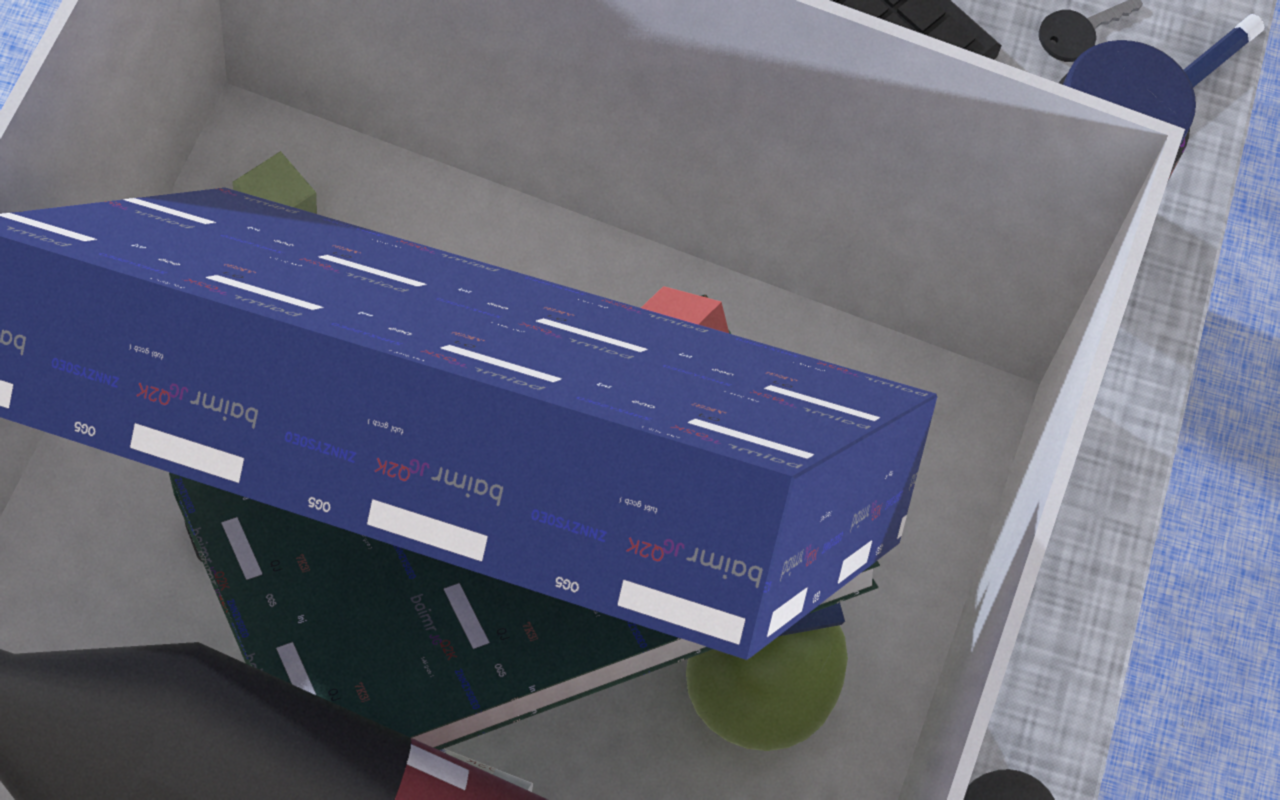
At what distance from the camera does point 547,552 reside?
820mm

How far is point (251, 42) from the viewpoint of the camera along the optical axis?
1.198 meters

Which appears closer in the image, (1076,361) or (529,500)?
(529,500)

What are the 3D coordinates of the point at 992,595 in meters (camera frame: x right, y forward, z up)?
(0.133, 1.028, -0.074)

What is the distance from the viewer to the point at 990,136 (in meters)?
1.056

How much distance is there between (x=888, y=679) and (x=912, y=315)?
16.4cm

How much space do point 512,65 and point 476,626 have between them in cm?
26.4

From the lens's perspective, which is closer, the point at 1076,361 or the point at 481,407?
the point at 481,407

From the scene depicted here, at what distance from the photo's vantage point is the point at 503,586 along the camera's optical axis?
3.296ft

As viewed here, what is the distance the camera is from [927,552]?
1170 mm

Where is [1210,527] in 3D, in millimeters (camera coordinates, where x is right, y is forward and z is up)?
(411, 1967, -92)

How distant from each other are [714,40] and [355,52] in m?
0.185

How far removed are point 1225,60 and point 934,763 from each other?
0.441 meters

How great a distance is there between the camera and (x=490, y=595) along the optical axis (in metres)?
1.002

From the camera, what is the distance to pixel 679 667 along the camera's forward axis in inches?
44.83

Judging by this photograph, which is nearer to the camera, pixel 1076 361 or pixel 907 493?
pixel 907 493

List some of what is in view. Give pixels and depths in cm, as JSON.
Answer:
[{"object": "key", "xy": [1078, 29], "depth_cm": 129.0}]

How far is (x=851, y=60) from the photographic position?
3.429 ft
